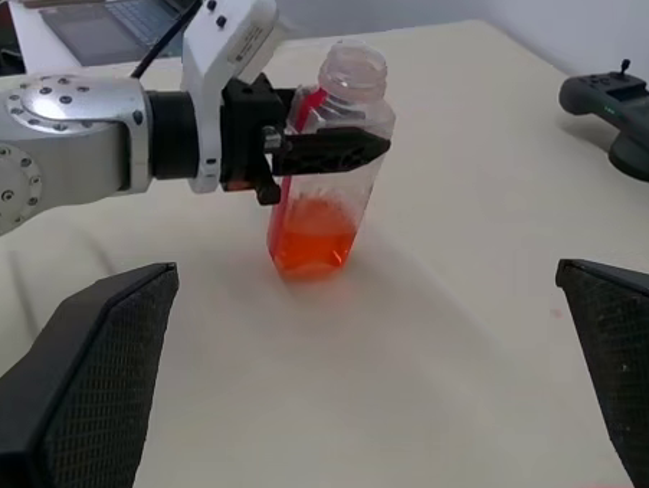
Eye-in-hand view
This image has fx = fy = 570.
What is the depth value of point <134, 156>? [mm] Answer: 280mm, roughly.
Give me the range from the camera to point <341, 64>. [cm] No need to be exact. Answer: Its depth is about 31cm.
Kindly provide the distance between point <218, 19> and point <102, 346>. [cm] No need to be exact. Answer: Straight line: 23cm.
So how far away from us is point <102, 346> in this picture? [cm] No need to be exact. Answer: Roughly 7cm from the viewpoint.
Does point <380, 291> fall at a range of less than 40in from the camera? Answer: yes
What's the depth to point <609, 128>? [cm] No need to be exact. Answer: 64cm or so.
